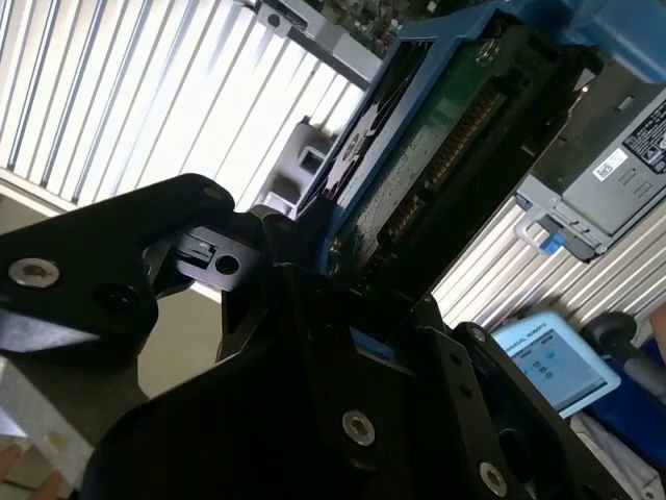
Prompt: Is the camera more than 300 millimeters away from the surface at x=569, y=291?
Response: yes

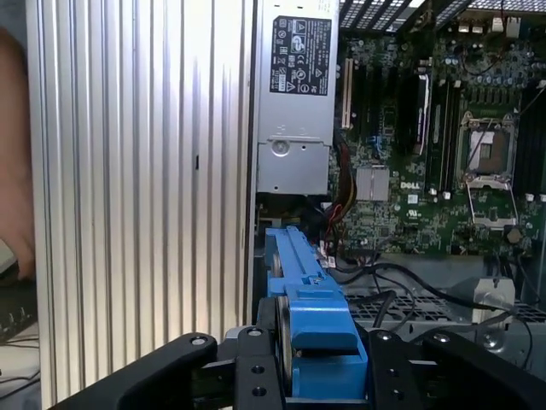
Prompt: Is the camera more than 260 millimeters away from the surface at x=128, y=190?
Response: yes

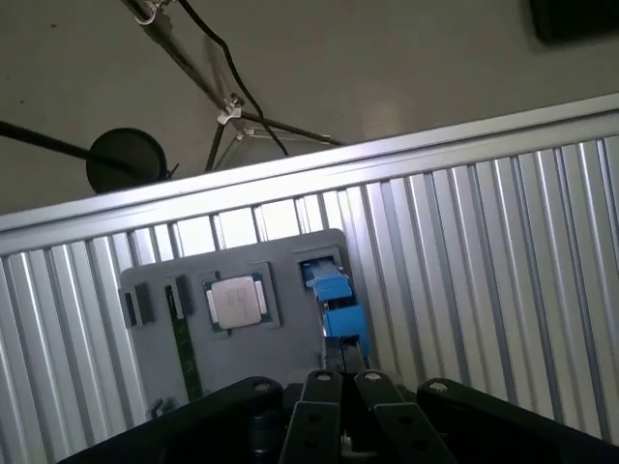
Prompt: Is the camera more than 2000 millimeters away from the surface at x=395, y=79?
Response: no

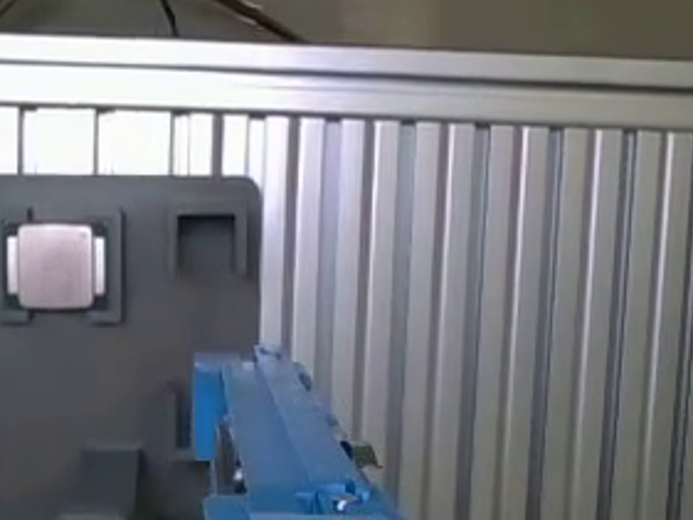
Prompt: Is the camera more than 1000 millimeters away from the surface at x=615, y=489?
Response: no

